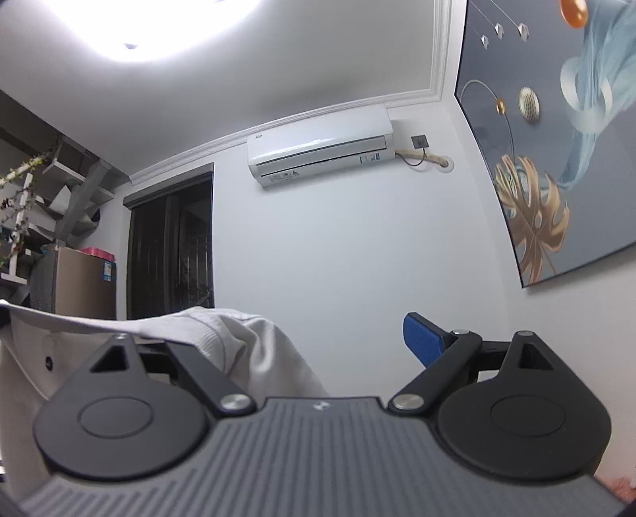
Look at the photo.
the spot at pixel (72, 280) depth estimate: 57.5 inches
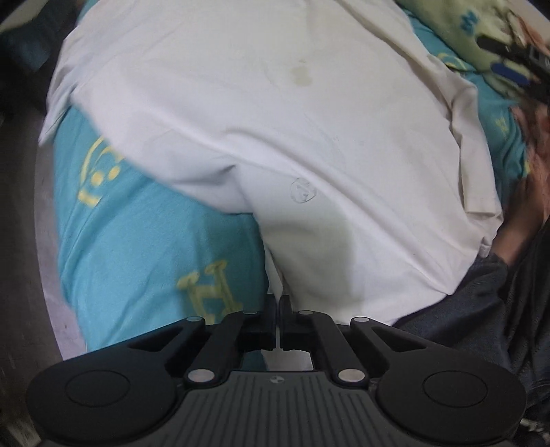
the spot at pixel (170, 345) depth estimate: 2.9 inches
